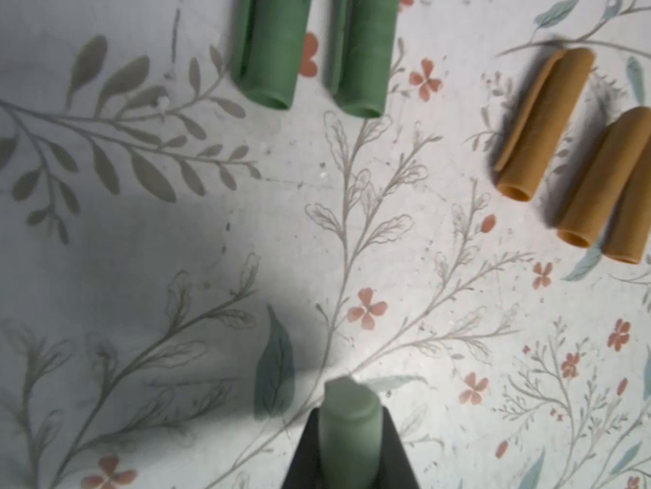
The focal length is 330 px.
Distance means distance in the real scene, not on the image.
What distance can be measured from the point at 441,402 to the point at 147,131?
133mm

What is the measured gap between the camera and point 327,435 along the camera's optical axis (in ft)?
0.230

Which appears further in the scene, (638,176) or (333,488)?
(638,176)

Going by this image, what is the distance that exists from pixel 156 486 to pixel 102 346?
0.043m

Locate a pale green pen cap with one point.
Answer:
(348,399)

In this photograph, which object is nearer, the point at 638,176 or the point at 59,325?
the point at 59,325

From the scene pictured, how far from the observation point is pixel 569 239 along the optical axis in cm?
12.8

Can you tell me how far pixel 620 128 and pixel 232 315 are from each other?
161 mm

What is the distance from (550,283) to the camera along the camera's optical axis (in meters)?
0.138

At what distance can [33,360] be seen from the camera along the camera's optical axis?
8.8 cm

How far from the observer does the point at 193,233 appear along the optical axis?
94mm

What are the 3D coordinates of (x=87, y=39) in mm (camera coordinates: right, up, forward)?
(-56, 46, 81)

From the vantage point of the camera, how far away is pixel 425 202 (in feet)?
0.373

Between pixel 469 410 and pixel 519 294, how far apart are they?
0.050m

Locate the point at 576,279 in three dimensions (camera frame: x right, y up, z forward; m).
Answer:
(0.115, -0.015, 0.142)

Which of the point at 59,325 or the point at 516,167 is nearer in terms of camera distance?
the point at 59,325

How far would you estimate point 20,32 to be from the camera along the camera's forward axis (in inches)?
3.04

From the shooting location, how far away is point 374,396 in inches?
2.84
